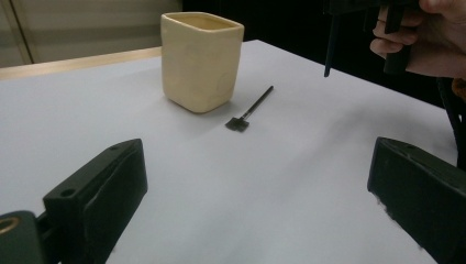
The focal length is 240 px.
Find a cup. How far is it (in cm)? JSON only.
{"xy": [201, 35], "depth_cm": 25.6}
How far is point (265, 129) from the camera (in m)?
0.32
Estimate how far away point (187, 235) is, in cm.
18.2
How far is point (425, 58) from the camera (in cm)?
27.9
